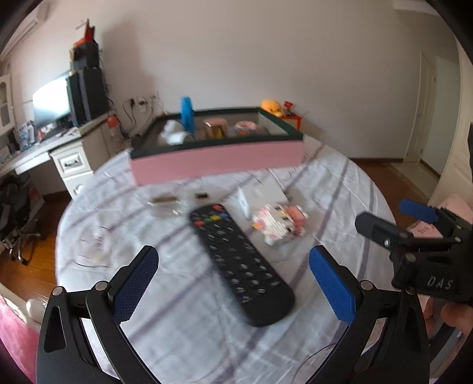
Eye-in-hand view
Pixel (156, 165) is 0.03 m above the table.
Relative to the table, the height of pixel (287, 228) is 0.02 m.
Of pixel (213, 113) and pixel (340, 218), pixel (340, 218) is lower.
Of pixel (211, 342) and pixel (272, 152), pixel (211, 342) is lower.
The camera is 0.14 m above the table.
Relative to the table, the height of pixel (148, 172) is 0.02 m.
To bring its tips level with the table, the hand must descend 0.04 m.
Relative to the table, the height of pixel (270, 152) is 0.03 m.
